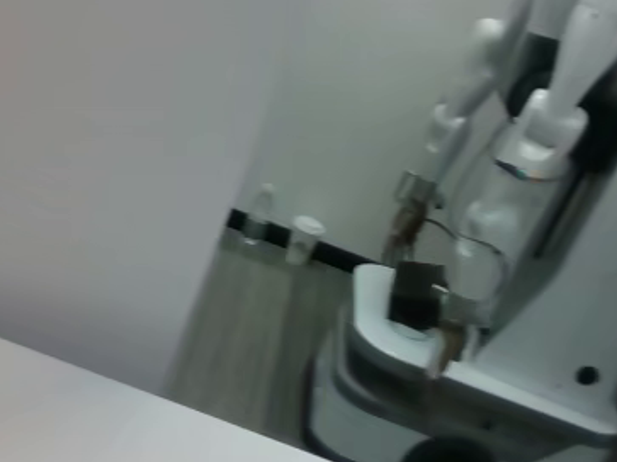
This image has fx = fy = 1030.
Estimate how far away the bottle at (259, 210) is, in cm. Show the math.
True size ≈ 17.9 cm
Edge pixels: (250, 244), (268, 184)
Size in the image = √((268 - 250)² + (244 - 184)²) = 63 px
Depth = focal length · true size / size in the image = 1030 · 17.9 / 63 = 292.7 cm
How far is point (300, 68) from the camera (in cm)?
273.5
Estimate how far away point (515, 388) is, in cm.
203.1
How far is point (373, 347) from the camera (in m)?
1.970
